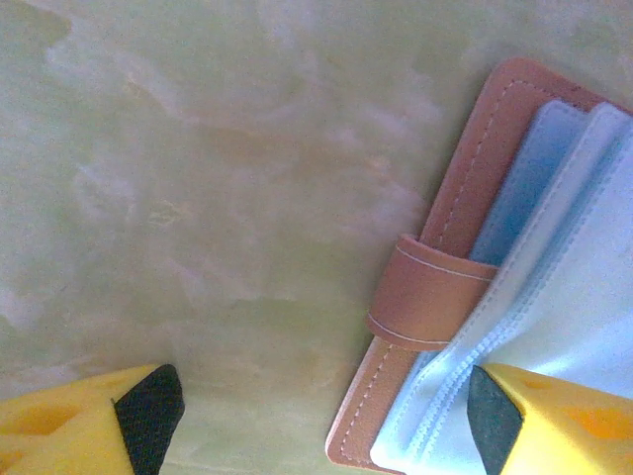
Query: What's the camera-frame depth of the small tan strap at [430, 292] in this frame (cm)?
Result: Approximately 7.9 cm.
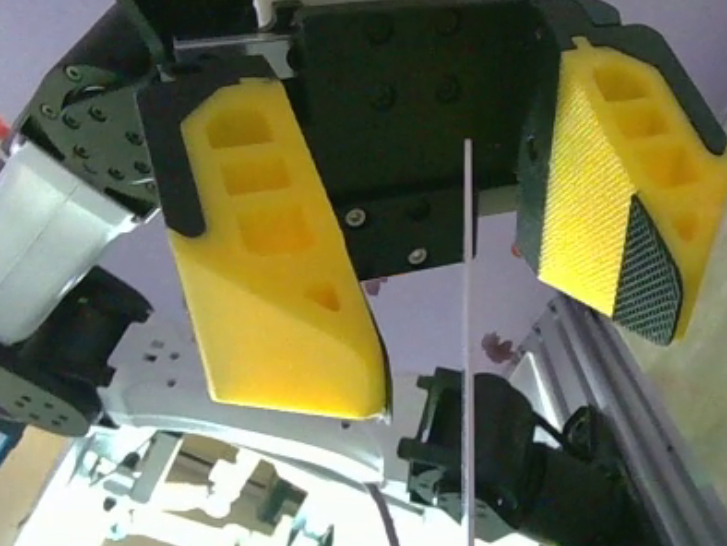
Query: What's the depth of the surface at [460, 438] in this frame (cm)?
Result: Approximately 41.2 cm.
